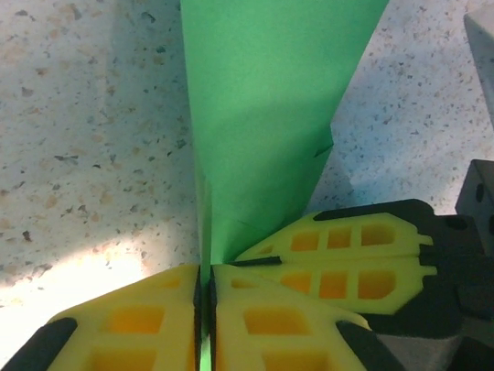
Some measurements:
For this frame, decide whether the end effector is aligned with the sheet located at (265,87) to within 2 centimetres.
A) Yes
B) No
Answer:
B
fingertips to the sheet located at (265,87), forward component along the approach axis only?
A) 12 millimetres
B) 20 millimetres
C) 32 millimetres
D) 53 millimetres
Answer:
D
